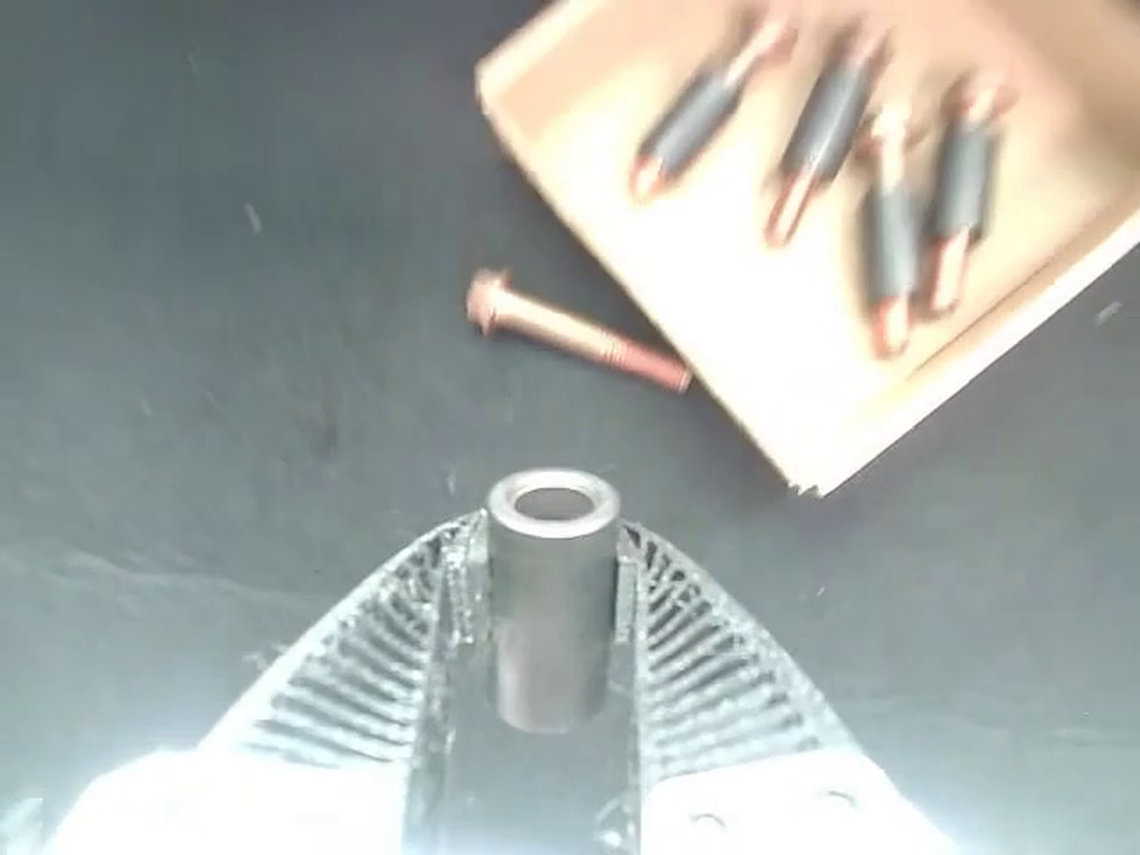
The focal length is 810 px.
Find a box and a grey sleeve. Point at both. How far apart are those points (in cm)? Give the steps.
Box: at (749, 303), depth ≈ 25.6 cm
Grey sleeve: at (549, 624), depth ≈ 12.2 cm
Gap in the image plane ≈ 9.0 cm
Depth gap = 25.6 - 12.2 = 13.4 cm
Distance = √(gap in the image plane² + depth gap²) = √(9.0² + 13.4²) = 16.1 cm
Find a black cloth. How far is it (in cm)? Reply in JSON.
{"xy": [214, 266], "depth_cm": 28.1}
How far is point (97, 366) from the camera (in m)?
0.285
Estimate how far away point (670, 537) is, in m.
0.258
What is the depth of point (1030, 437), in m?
0.247
